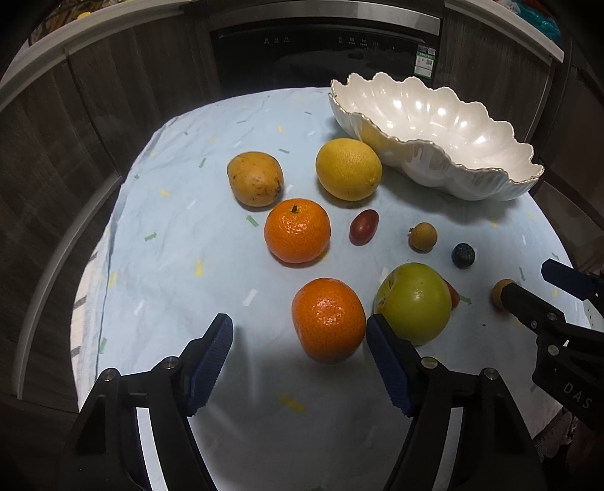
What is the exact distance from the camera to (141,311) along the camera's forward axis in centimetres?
14.8

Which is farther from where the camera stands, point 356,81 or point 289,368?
point 356,81

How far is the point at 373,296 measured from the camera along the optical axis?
15.2 centimetres

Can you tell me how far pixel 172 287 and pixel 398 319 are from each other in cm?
15.8

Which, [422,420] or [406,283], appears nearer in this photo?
[422,420]

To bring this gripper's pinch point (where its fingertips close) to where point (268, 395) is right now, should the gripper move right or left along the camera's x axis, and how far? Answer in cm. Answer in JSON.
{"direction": "left", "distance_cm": 1.8}

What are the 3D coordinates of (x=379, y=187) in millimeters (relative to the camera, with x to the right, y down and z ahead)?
(79, -68, 211)

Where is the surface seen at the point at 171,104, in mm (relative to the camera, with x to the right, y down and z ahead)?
(-337, -403, 447)

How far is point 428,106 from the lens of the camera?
0.278 metres

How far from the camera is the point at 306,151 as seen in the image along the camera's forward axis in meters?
0.249

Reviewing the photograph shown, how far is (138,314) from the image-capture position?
14.6cm

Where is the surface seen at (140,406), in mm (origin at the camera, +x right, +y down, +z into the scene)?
(-57, 54, 56)

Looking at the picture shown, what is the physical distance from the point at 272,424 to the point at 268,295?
0.086 meters

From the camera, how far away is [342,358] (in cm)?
11.1

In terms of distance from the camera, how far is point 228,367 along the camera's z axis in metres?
0.129

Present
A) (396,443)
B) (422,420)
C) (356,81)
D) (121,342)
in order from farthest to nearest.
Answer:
(356,81) > (121,342) > (396,443) > (422,420)

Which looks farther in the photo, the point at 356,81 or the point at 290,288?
the point at 356,81

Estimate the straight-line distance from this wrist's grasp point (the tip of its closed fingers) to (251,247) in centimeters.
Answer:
7.3

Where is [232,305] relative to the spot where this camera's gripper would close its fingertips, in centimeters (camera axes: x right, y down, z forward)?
(-4.6, -0.1, 2.1)

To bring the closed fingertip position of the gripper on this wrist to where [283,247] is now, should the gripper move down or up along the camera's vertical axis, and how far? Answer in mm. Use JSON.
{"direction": "up", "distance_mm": 40}

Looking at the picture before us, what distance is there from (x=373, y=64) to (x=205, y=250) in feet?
1.840

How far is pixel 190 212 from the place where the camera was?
0.201m

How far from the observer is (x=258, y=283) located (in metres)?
0.161

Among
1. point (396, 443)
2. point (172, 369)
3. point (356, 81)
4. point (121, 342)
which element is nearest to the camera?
point (172, 369)

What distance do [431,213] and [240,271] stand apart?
7.00 inches

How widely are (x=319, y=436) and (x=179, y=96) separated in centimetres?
73.0

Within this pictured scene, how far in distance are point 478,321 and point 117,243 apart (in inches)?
13.09
